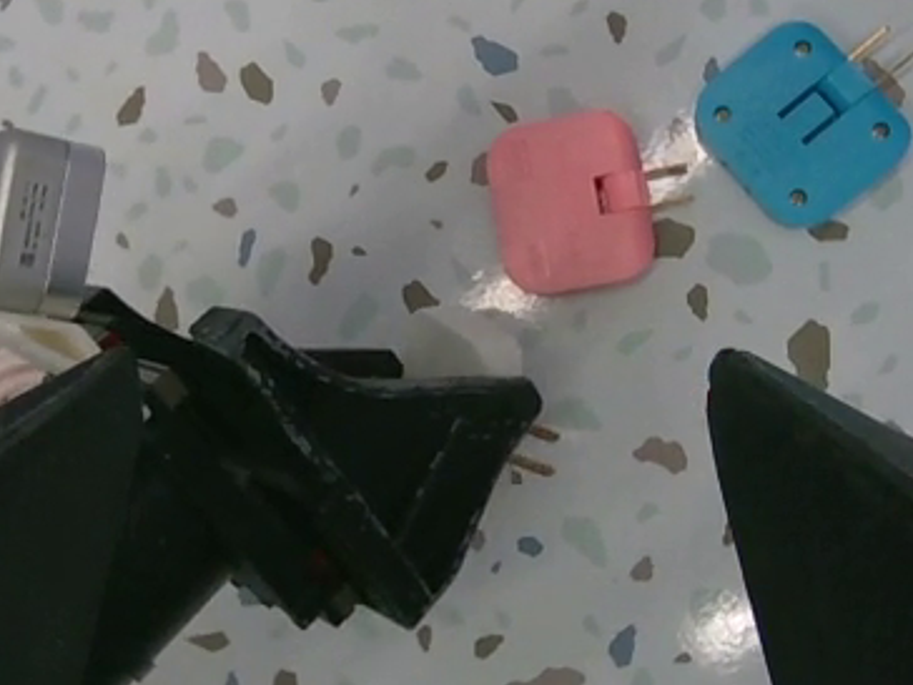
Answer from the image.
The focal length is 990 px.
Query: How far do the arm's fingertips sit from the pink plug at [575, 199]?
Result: Estimated at 8.9 inches.
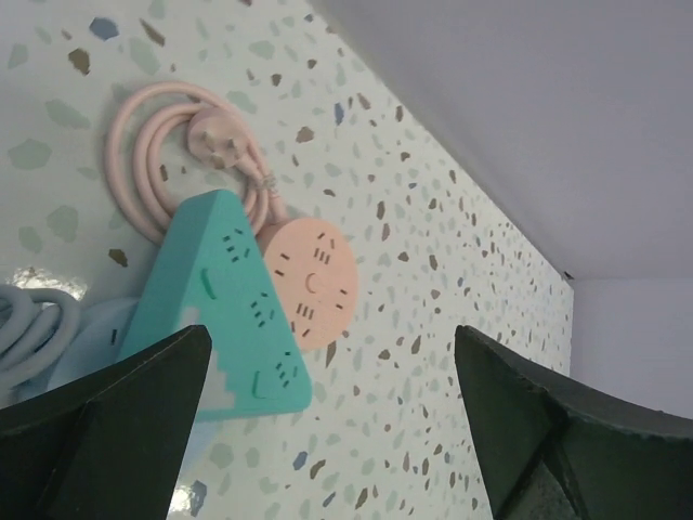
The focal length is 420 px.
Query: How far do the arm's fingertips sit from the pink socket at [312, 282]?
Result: Estimated at 6.7 inches.
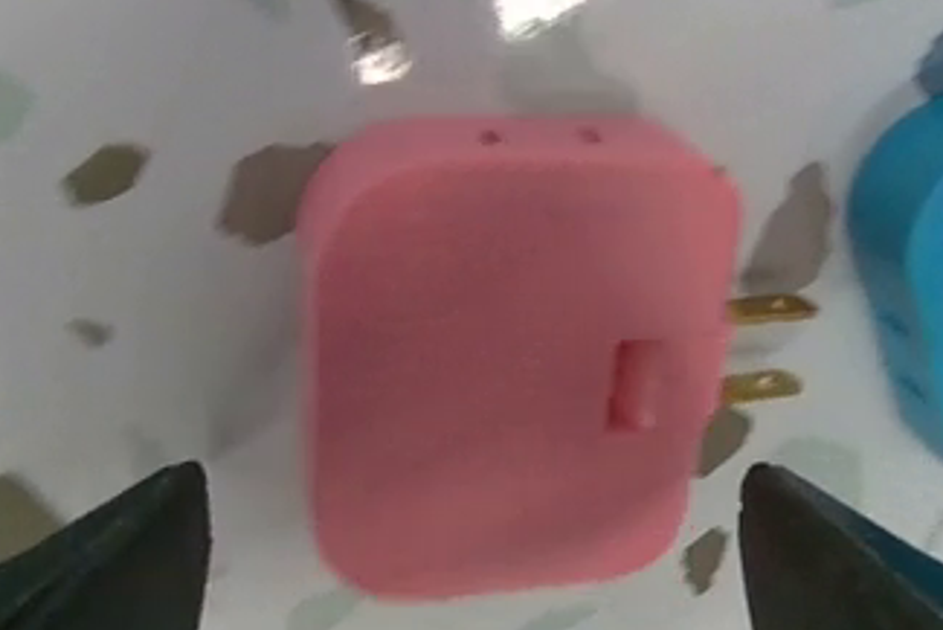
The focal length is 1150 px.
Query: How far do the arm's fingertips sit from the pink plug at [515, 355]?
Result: Estimated at 0.8 inches.
